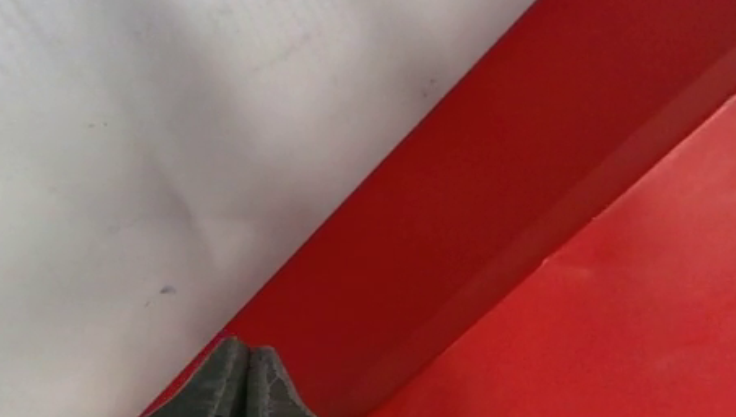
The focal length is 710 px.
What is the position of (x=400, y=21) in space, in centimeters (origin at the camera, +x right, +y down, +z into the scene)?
(0.6, -4.1, 16.4)

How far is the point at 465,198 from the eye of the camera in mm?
149

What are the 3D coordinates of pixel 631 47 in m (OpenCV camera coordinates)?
(0.048, -0.029, 0.141)

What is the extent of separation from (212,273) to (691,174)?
112mm

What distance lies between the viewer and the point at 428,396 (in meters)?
0.135

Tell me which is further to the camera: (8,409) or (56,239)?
(8,409)

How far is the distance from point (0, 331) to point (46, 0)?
8.6cm

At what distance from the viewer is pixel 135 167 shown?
0.159 meters

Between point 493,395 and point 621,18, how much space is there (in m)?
0.077

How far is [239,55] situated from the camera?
15.4 cm

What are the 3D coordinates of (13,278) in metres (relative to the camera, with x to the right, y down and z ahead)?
(-0.087, 0.017, 0.162)

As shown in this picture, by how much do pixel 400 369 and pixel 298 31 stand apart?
0.076 metres

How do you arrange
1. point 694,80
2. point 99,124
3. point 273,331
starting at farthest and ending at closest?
point 273,331, point 99,124, point 694,80

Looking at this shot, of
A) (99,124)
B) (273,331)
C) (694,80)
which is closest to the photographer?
(694,80)

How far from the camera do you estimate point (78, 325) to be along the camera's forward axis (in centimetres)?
17.5

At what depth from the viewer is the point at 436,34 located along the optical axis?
0.168 m

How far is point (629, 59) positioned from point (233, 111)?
0.081 meters

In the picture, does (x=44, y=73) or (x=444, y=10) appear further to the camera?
(x=444, y=10)

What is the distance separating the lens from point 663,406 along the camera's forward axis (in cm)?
15.3

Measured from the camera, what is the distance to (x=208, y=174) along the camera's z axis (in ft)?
0.545

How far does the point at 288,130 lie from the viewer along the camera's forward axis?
16.7 centimetres

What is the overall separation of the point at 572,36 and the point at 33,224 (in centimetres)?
12.6

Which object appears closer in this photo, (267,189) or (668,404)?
(668,404)
